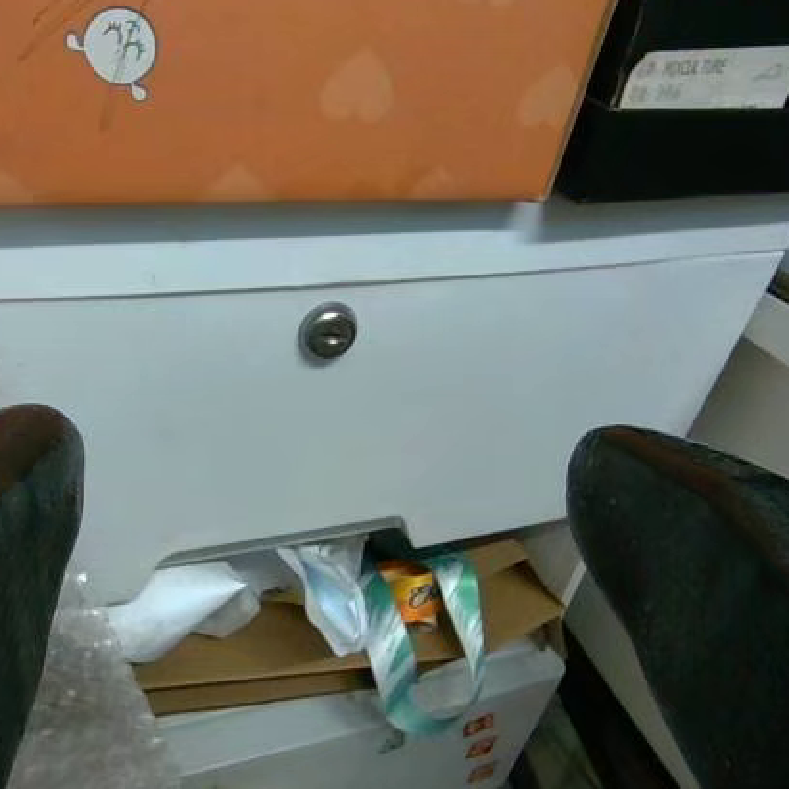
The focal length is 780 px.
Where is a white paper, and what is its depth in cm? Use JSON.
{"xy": [736, 77], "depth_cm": 25.1}
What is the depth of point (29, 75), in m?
0.18
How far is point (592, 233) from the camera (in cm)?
29.2
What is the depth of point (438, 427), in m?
0.33
